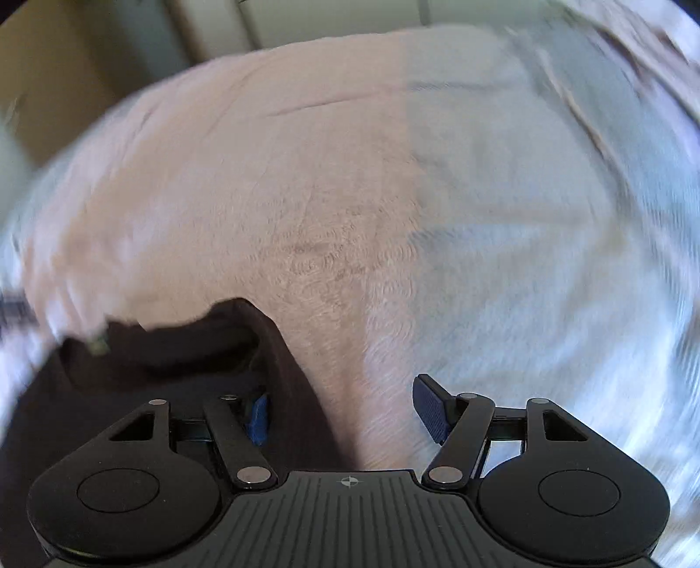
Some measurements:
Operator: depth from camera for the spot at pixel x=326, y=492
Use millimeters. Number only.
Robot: 52
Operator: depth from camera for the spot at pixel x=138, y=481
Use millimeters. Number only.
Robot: 45
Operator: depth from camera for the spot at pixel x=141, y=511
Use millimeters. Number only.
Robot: 39
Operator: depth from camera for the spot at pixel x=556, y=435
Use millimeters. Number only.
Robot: 71
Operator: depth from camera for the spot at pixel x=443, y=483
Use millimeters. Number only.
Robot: 54
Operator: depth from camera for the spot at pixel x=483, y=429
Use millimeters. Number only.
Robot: 75
